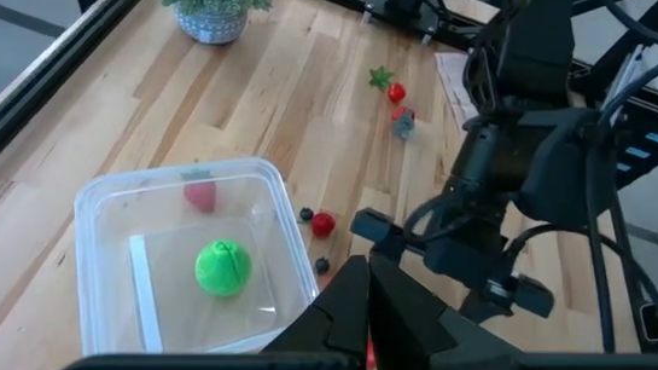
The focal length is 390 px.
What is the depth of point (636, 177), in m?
0.880
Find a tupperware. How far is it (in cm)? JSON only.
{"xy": [111, 204], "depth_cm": 37.9}
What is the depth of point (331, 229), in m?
0.436
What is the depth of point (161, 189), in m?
0.394
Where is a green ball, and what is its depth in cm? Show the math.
Pixel: (225, 267)
Edges: (194, 269), (250, 269)
Span in pixels = 250 - 194 = 56 px
Actual span ≈ 5.0 cm
Distance from the camera = focal length · actual span / span in pixels = 390 · 5.0 / 56 = 34.8 cm
